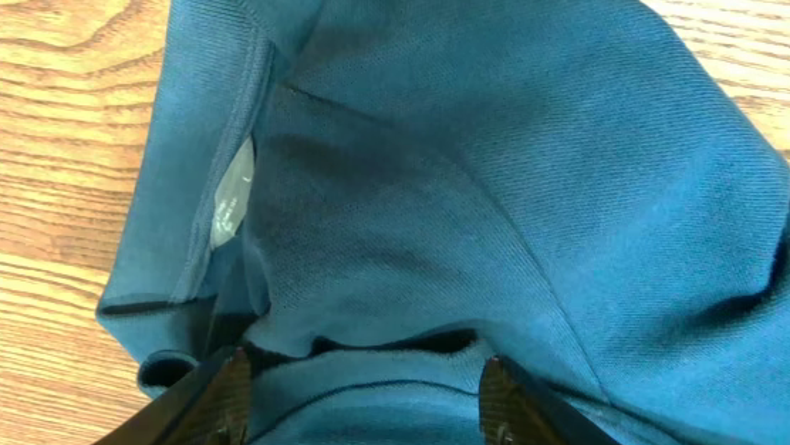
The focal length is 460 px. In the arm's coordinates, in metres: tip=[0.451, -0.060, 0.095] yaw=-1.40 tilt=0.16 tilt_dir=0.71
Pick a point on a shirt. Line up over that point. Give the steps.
Shirt: at (509, 165)
Going straight down, the gripper lands at: (380, 253)
Gap right in the image ≈ 0.040 m
Gap up in the image ≈ 0.029 m
Image right, in the arm's axes = (cos(yaw), sin(yaw)) = (cos(-1.40), sin(-1.40)) = (0.170, -0.985)
Image up, in the arm's axes = (-sin(yaw), cos(yaw)) = (0.985, 0.170)
Move = gap right × image right + gap up × image up = 0.040 × (0.170, -0.985) + 0.029 × (0.985, 0.170) = (0.035, -0.034) m
New position = tip + move = (0.451, -0.060) + (0.035, -0.034) = (0.486, -0.094) m
Length of the move = √(0.035² + (-0.034)²) = 0.049 m
Lined up already (within 0.02 m)? 0.049 ≥ 0.02, so no
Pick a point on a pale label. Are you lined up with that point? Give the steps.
Pale label: at (236, 195)
Going straight down, the gripper lands at: (380, 253)
Gap right in the image ≈ -0.059 m
Gap up in the image ≈ 0.009 m
Image right, in the arm's axes = (cos(yaw), sin(yaw)) = (cos(-1.40), sin(-1.40)) = (0.170, -0.985)
Image up, in the arm's axes = (-sin(yaw), cos(yaw)) = (0.985, 0.170)
Move = gap right × image right + gap up × image up = -0.059 × (0.170, -0.985) + 0.009 × (0.985, 0.170) = (-0.001, 0.060) m
New position = tip + move = (0.451, -0.060) + (-0.001, 0.060) = (0.450, 0.000) m
Length of the move = √((-0.001)² + 0.060²) = 0.060 m
Lined up (within 0.02 m)? 0.060 ≥ 0.02, so no
